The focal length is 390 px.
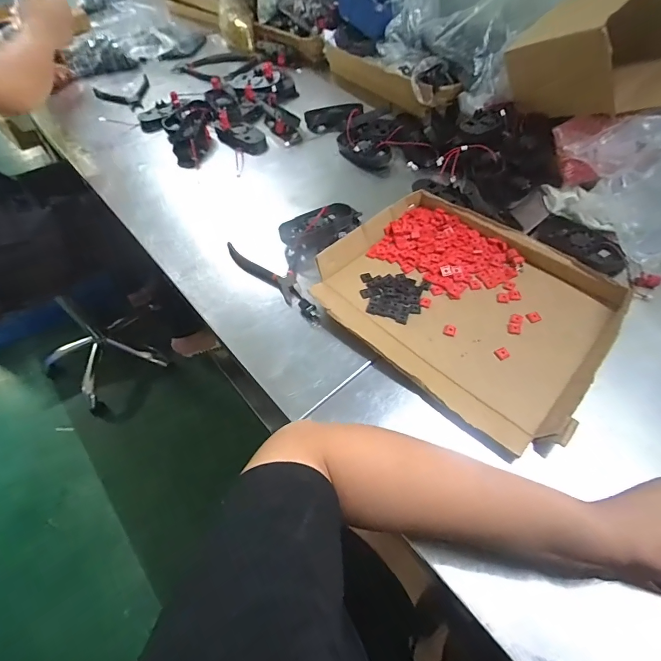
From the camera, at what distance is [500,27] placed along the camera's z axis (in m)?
0.685

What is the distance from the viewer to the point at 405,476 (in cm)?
32.6

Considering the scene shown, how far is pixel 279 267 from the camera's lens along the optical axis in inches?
21.76

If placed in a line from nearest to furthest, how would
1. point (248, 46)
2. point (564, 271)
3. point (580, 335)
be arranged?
point (580, 335) < point (564, 271) < point (248, 46)

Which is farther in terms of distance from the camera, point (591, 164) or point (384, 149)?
point (384, 149)

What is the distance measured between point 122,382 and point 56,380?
0.261m

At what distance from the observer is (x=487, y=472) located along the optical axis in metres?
0.313

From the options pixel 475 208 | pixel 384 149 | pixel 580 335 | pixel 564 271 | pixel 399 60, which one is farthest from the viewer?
pixel 399 60

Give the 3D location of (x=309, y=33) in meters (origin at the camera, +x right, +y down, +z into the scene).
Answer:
(-0.050, -0.706, 0.919)

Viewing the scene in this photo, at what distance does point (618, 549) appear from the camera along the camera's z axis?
28.2 cm

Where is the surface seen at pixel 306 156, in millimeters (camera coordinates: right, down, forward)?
(-44, -319, 712)

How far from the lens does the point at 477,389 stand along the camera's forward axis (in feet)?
1.416

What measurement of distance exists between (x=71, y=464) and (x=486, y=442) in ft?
4.377

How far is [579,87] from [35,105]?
0.915 metres

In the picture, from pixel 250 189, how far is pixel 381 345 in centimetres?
39.4

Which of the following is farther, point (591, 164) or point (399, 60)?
point (399, 60)

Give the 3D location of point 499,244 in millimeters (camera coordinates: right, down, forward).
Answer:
(232, -119, 532)

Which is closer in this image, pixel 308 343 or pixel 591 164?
pixel 308 343

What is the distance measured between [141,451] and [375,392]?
1123 mm

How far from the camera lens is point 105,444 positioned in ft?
4.119

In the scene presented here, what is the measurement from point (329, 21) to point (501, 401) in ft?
3.223

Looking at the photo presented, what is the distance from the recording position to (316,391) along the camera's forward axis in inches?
17.60

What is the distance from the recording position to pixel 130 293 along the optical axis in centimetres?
146.9
